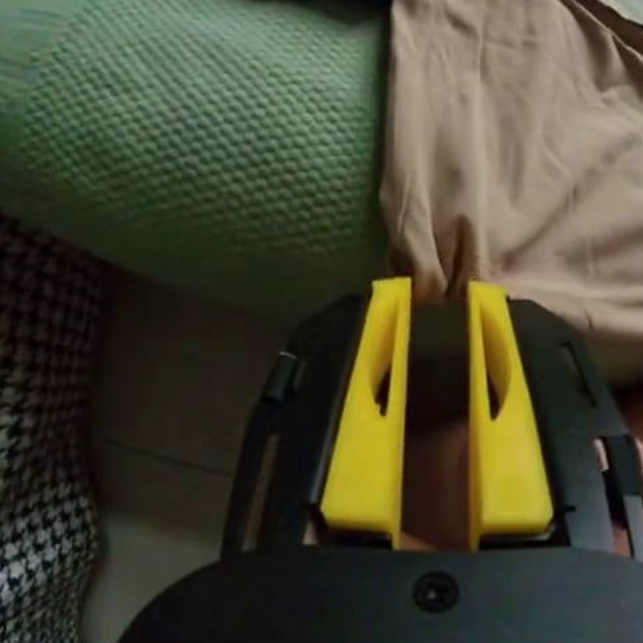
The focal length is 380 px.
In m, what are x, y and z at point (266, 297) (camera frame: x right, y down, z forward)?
(-0.034, -0.015, 0.236)

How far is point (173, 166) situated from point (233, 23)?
0.097m

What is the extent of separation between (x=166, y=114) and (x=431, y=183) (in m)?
0.152

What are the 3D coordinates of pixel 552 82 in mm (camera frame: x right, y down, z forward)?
(152, -174, 196)

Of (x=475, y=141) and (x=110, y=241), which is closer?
(x=475, y=141)

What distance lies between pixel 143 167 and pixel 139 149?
11 millimetres

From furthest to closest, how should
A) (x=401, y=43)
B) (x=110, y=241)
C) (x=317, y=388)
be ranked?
(x=110, y=241) > (x=401, y=43) > (x=317, y=388)

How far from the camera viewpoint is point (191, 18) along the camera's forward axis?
0.604 feet

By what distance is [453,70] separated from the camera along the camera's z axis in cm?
19.1

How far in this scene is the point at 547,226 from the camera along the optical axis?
0.646 feet

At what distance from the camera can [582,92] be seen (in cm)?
20.0

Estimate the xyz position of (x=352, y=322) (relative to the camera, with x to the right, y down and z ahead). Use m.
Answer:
(0.009, 0.000, 0.106)

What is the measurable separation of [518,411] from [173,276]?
21.6 cm

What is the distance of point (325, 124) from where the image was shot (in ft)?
0.622

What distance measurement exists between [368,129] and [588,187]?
0.516 feet

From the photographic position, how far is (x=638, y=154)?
20.2 cm

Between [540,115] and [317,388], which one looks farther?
[540,115]

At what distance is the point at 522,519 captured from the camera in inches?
2.19

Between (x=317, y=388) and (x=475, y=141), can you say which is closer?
(x=317, y=388)

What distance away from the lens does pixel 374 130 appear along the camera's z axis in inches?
7.55

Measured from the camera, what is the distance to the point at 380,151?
0.192 m

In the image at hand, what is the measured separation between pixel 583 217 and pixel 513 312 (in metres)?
0.167

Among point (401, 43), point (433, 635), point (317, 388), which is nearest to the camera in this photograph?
point (433, 635)
